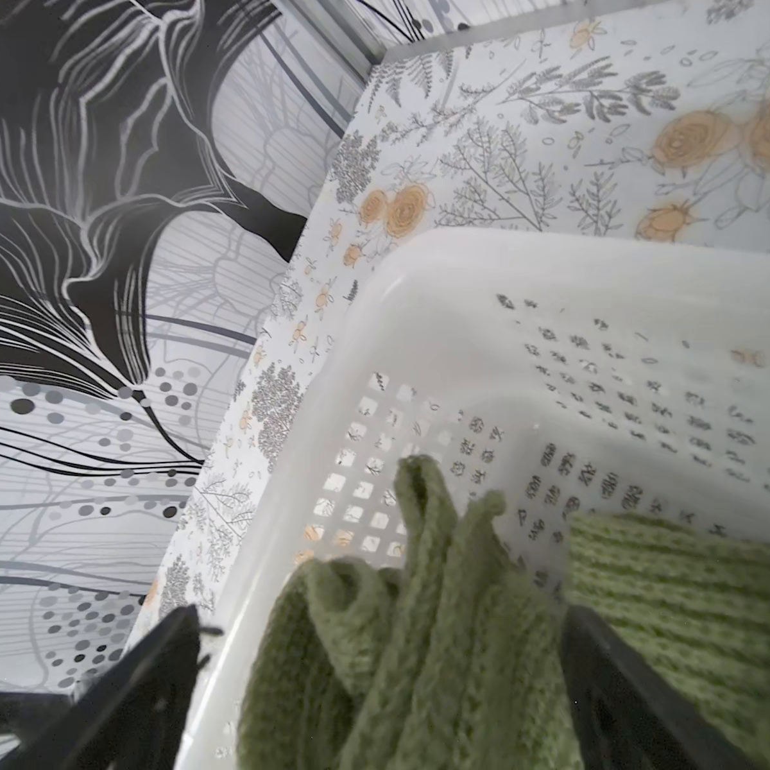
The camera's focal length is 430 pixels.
For the TCP to aim directly at the scarf @ x=437, y=634, the required in-plane correction is 0.02 metres right and 0.03 metres down.
The remaining forward travel before the fingers are even with the scarf @ x=437, y=634 is 0.02 metres.
